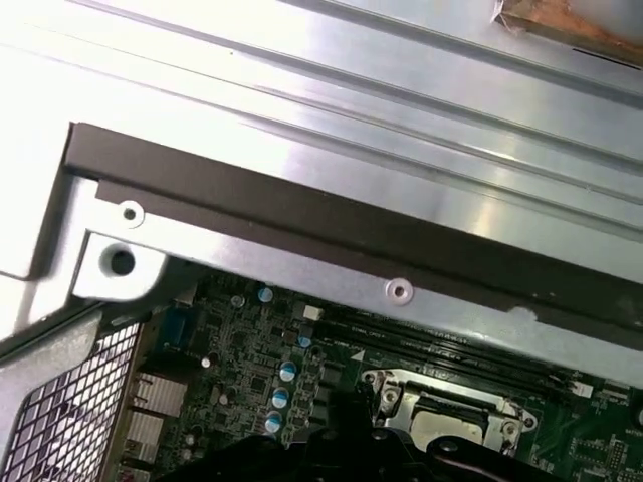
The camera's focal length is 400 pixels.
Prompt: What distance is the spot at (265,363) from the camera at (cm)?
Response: 22.3

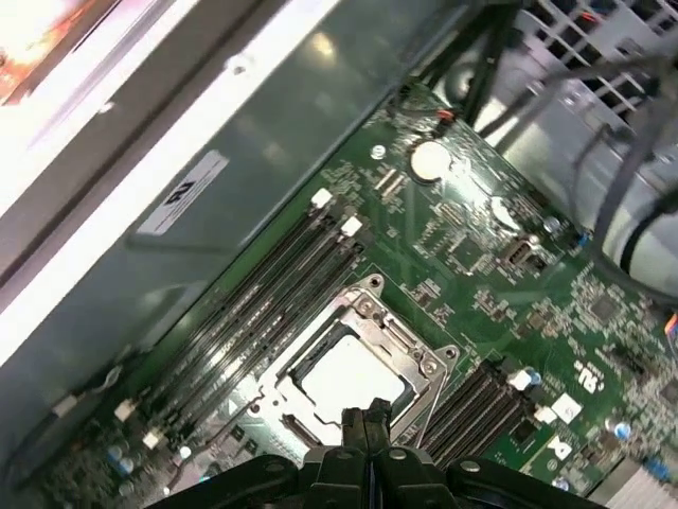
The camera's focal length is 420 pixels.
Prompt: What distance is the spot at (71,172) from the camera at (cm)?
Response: 7.7

